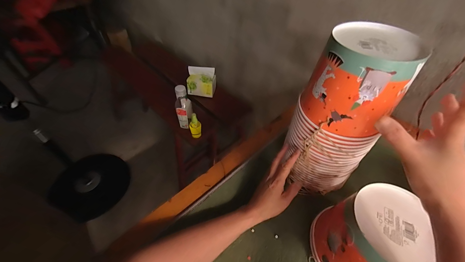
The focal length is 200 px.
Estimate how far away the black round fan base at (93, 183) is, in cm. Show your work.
Endpoints: (63, 212), (118, 156)
Physical size ≈ 45.9 cm
Apparent size = √((118 - 63)² + (212 - 156)²) = 78 px
Depth = focal length · physical size / apparent size = 200 · 45.9 / 78 = 117.7 cm
